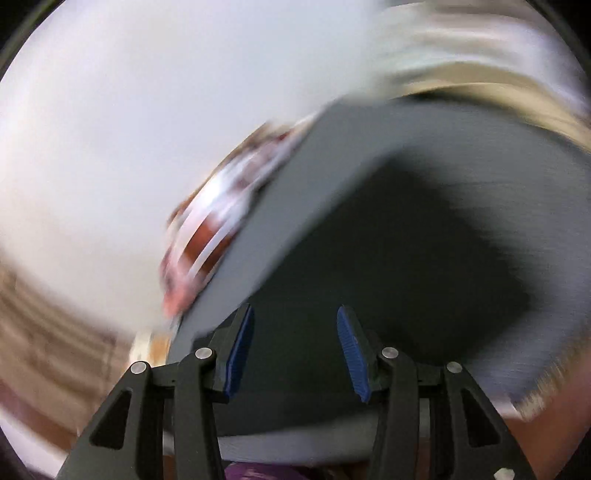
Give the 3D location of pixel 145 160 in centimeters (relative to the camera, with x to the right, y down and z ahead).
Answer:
(-48.3, -29.5, 56.7)

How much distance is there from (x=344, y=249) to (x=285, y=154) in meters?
0.384

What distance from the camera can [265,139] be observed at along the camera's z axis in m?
0.546

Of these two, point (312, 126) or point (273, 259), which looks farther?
point (312, 126)

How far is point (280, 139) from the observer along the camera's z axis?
20.63 inches

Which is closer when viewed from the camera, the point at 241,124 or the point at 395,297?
the point at 395,297

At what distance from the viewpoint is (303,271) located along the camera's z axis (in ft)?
0.851

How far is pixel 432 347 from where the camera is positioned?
10.9cm

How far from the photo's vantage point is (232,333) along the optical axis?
91 mm

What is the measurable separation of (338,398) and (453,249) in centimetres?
13.6

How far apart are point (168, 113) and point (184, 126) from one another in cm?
7.1

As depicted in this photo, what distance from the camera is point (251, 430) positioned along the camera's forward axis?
0.638 ft

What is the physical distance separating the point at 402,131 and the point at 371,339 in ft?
0.791

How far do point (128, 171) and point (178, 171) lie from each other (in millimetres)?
196

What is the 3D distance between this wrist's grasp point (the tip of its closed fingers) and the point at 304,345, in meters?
0.090

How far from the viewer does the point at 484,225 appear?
10.9 cm

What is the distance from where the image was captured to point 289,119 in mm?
571

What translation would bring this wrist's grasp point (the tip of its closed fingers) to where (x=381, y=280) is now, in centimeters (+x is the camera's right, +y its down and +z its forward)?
(6.5, -1.5, 3.7)

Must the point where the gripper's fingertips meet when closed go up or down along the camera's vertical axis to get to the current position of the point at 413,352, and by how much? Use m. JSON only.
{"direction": "down", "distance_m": 0.026}

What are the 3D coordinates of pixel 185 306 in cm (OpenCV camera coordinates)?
(-38.7, 19.0, 71.1)

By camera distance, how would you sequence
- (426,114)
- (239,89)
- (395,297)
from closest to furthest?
(395,297)
(426,114)
(239,89)

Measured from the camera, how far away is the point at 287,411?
6.84 inches

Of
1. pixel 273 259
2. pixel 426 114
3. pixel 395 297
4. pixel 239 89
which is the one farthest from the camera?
pixel 239 89

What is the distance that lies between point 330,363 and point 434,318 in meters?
0.093

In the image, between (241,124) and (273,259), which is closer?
(273,259)

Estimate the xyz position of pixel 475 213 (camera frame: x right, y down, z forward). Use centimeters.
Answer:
(12.3, -2.6, 11.7)

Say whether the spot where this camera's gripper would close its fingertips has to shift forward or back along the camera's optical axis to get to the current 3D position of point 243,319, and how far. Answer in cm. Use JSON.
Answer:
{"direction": "back", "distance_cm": 2.9}
